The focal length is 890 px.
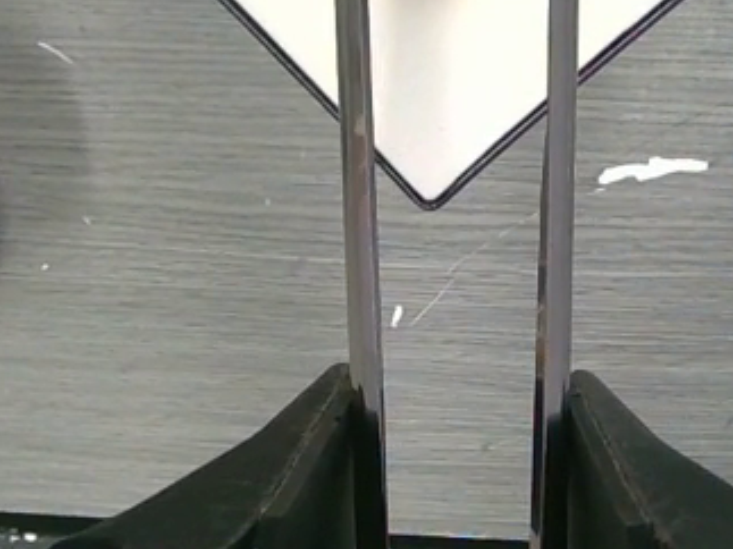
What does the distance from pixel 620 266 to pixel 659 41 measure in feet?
0.228

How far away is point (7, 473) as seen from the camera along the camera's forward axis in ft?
1.107

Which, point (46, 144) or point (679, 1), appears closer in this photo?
point (679, 1)

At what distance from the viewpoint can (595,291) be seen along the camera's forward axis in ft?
0.895

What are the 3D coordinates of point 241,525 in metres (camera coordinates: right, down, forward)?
(-0.011, 0.023, 0.082)

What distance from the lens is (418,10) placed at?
0.220 m

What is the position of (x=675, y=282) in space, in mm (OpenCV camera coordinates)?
(96, 2, 268)

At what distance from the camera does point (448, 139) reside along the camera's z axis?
229 millimetres

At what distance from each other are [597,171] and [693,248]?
1.56 inches

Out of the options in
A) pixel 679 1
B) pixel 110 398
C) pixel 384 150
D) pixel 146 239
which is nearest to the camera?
pixel 679 1

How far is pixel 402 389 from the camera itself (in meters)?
0.299

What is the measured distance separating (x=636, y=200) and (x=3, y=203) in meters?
0.190

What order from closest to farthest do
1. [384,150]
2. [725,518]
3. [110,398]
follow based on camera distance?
[725,518] < [384,150] < [110,398]

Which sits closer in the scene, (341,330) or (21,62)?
(21,62)

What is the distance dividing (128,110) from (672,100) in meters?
0.154

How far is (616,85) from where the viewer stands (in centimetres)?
24.0

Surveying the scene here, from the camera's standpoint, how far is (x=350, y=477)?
0.127 metres

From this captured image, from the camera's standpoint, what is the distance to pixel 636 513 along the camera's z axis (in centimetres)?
8.2

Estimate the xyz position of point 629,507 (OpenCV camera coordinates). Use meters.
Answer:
(0.025, 0.023, 0.084)

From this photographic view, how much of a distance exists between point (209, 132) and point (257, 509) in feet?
0.620

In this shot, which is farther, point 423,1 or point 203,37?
point 203,37

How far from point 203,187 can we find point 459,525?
0.154m

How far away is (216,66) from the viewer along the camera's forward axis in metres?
0.253
